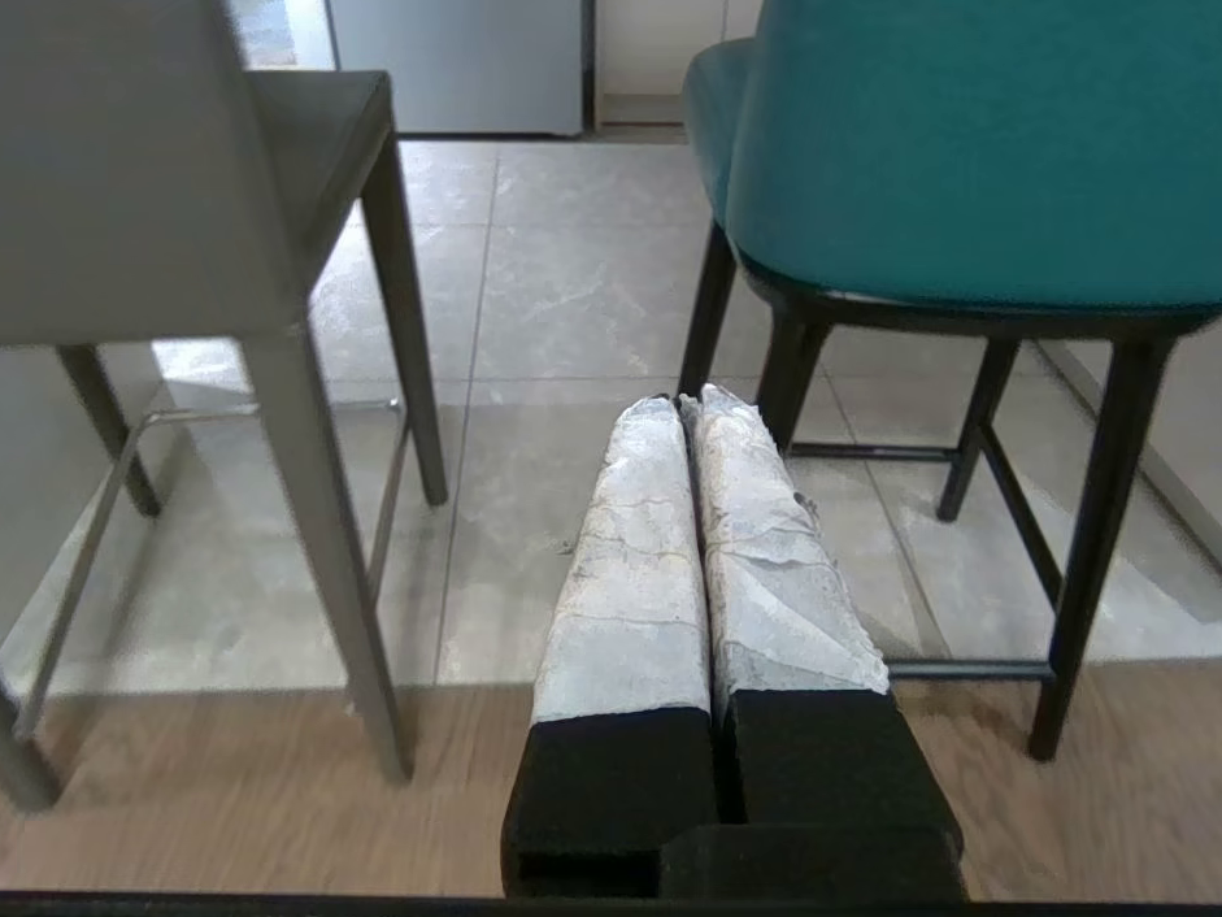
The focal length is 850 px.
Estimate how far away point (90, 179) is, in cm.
43.1
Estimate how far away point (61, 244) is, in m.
0.452
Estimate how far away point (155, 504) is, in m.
1.111
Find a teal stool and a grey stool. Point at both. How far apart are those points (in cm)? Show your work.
Teal stool: pixel (1013, 166), depth: about 45.5 cm
Grey stool: pixel (66, 188), depth: about 43.2 cm
Difference in the image plane: about 50.0 cm
Depth difference = 45.5 - 43.2 = 2.3 cm
Distance = sqrt(difference in the image plane^2 + depth difference^2) = sqrt(50.0^2 + 2.3^2) = 50.1 cm
